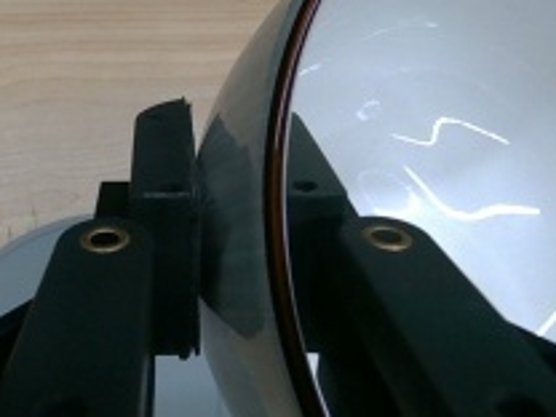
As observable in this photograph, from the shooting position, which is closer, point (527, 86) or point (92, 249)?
point (92, 249)

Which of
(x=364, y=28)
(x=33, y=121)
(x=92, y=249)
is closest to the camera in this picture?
(x=92, y=249)

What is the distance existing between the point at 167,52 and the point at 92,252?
9.65 inches

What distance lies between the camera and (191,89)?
0.297 meters

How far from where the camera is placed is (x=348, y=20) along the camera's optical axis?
0.145 meters

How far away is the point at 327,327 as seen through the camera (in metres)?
0.083

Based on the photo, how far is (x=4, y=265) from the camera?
0.232 meters

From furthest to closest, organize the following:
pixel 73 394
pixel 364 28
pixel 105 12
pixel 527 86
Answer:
pixel 105 12, pixel 527 86, pixel 364 28, pixel 73 394

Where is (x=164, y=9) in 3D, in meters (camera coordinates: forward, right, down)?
(0.307, -0.062, -0.109)

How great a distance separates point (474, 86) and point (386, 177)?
0.036 metres

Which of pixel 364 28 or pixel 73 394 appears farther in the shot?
pixel 364 28

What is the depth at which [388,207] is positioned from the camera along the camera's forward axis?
17.4 cm

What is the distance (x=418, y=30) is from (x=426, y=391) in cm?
12.0

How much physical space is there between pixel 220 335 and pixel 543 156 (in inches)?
4.98

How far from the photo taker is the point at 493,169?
0.182 meters

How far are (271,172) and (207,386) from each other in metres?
0.183

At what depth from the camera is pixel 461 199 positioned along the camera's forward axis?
18.1cm

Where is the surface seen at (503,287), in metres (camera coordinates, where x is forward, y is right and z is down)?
(0.182, 0.064, 0.022)

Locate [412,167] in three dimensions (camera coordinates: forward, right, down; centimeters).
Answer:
(17.6, 3.8, -1.2)

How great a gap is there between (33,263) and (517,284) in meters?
0.181

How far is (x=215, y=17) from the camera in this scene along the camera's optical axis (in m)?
0.317

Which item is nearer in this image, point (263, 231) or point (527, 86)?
point (263, 231)

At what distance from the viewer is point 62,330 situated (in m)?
0.060
